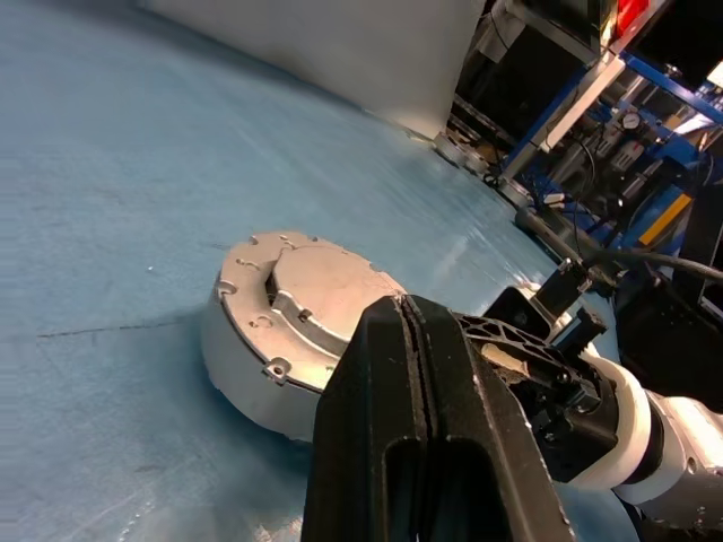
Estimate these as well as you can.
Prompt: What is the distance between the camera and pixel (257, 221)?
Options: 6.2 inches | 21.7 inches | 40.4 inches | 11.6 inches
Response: 11.6 inches

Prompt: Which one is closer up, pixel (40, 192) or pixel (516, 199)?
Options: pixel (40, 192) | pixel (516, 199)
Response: pixel (40, 192)

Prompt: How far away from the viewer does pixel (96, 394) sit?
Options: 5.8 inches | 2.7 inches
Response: 5.8 inches

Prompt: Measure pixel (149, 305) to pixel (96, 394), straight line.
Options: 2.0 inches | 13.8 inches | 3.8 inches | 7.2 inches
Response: 2.0 inches

